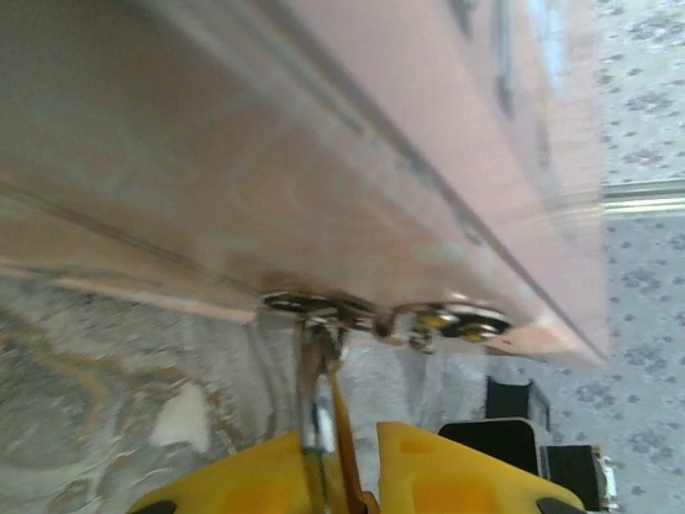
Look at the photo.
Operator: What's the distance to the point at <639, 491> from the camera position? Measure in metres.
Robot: ~0.603 m
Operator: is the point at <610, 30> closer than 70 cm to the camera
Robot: Yes
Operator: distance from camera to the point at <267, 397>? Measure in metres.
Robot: ~0.165 m
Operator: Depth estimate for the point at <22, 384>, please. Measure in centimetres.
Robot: ~9.5 cm
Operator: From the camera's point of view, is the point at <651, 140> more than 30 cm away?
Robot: Yes
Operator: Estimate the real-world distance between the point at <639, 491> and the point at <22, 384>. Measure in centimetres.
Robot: ~72.7 cm
